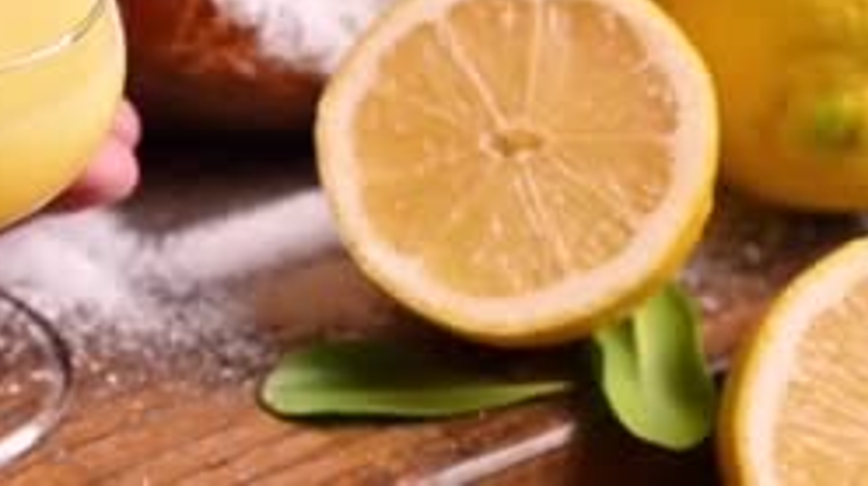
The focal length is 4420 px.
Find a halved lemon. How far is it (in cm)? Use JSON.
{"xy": [519, 148], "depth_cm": 75.1}
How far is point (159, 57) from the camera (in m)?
0.799
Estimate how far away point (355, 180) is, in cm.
75.5
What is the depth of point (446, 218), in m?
0.750
